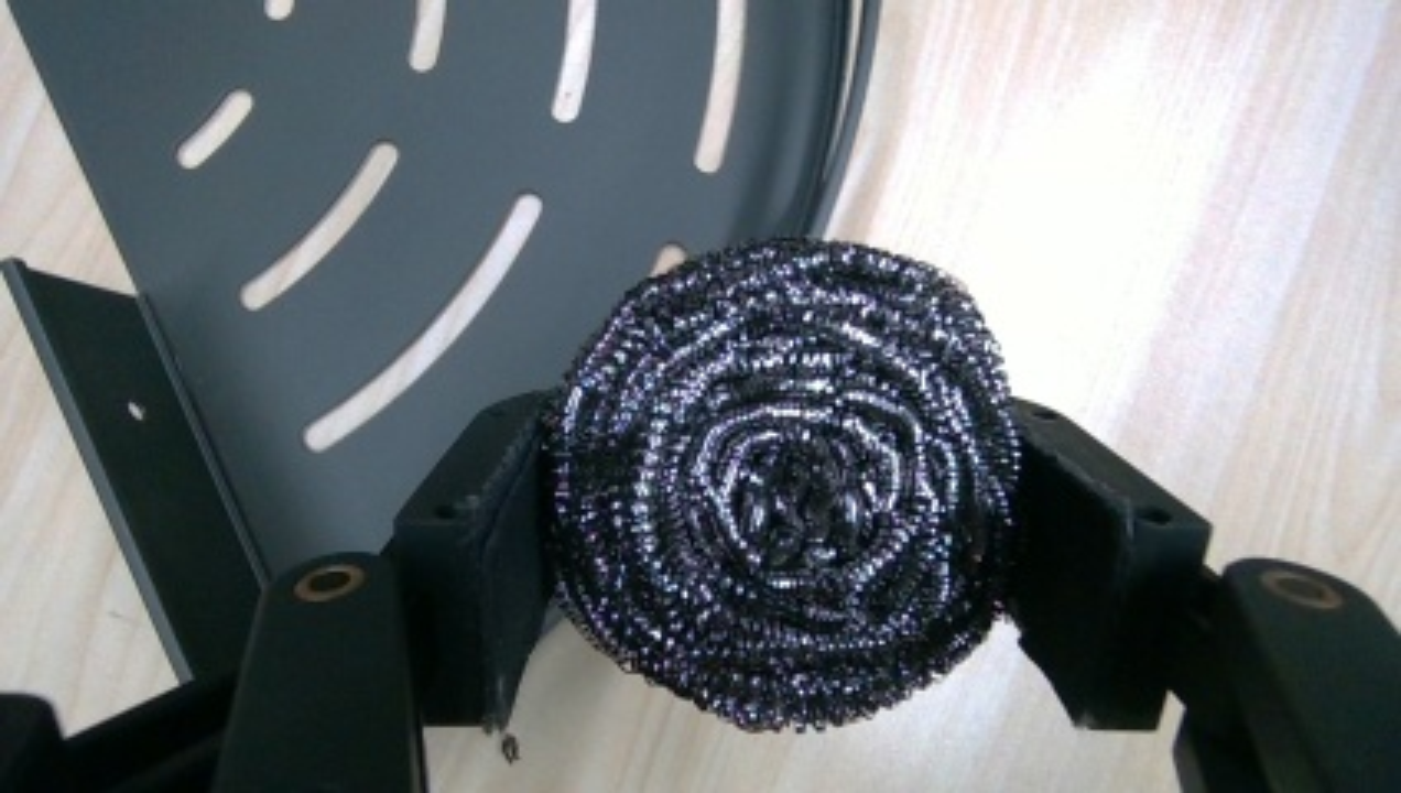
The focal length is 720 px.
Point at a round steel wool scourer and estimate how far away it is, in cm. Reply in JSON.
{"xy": [781, 437], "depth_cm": 8.1}
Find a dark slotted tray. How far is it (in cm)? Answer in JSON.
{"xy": [143, 61], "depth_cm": 18.9}
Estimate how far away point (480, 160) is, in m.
0.190
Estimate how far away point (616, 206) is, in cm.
19.0
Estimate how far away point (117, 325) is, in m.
0.171
